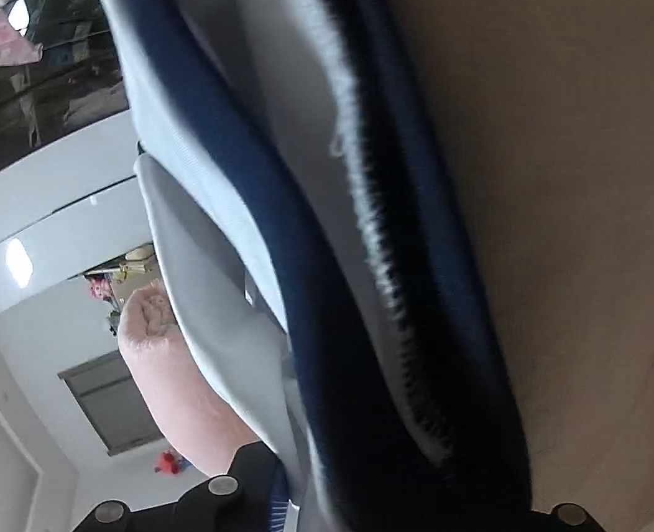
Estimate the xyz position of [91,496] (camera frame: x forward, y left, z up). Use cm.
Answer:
(228.4, 199.2, -180.6)

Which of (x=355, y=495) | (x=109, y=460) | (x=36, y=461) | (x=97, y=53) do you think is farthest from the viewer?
(x=109, y=460)

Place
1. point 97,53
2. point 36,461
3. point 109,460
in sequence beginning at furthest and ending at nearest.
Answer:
point 109,460, point 36,461, point 97,53

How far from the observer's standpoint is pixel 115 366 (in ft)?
8.436

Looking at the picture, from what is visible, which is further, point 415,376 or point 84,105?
point 84,105

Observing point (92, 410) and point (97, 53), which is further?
point (92, 410)

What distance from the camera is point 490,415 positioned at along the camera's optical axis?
0.066 metres

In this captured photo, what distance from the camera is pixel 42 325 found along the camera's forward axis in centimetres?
222.2

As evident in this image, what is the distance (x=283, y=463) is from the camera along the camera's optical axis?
89 mm

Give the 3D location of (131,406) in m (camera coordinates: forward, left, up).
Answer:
(2.706, 1.634, -1.101)

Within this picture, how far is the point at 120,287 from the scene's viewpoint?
2.066m

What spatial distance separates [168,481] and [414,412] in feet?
10.149

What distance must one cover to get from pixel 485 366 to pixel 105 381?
319.7 centimetres

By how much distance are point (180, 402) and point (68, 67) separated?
6.576ft

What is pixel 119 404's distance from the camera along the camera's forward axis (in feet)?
8.729

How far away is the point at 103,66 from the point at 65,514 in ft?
10.470

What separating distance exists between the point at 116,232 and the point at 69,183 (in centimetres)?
41.5

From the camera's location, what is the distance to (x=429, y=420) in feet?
0.217

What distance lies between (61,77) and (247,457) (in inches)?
96.17

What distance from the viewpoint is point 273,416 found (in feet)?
0.299

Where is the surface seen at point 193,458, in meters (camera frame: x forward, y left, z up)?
(1.035, 0.429, -0.587)

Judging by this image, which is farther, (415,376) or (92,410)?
(92,410)

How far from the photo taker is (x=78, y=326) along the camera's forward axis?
91.64 inches
